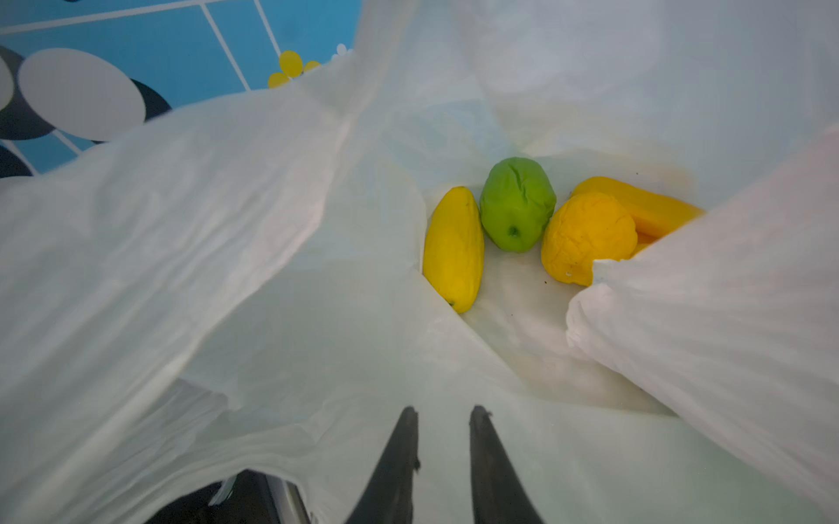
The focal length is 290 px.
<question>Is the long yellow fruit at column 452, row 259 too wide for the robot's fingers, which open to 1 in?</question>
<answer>Yes</answer>
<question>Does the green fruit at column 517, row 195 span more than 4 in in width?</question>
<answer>No</answer>
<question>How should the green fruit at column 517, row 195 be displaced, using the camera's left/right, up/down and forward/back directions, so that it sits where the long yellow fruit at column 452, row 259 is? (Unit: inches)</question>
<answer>2.2 in left, 2.0 in down, 0.7 in back</answer>
